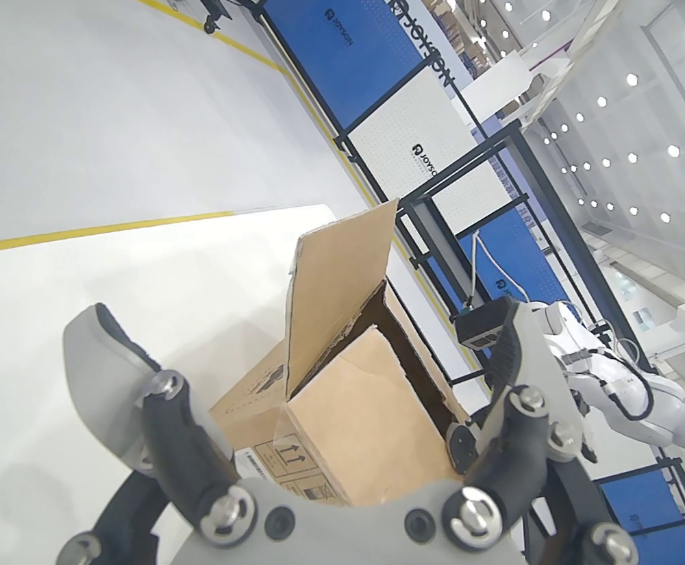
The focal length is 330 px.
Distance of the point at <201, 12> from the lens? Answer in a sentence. Looking through the camera, the point at <201, 12> is about 233.5 cm away.
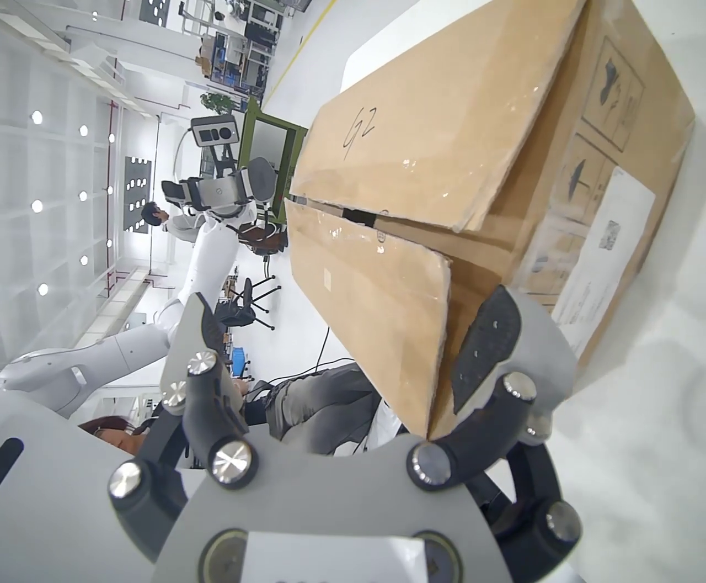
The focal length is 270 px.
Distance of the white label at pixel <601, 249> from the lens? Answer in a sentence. Looking through the camera, the white label at pixel <601, 249> is about 13.7 cm away.
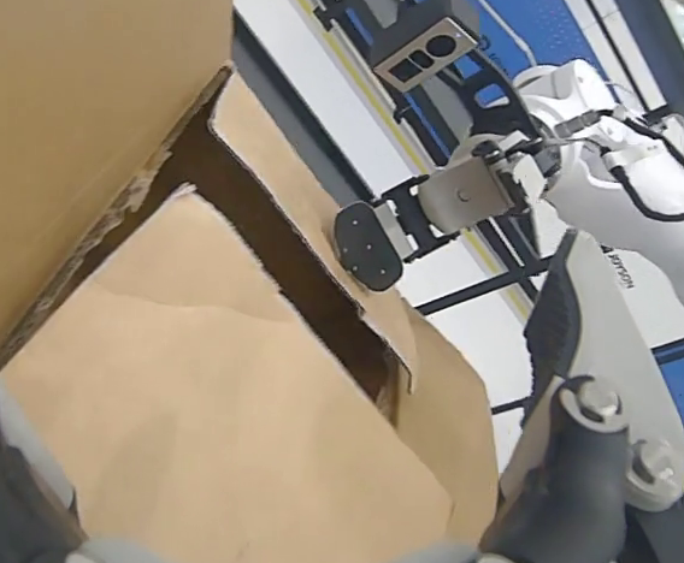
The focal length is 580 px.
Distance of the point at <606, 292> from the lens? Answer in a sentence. Looking through the camera, the point at <606, 292> is about 11.1 cm away.
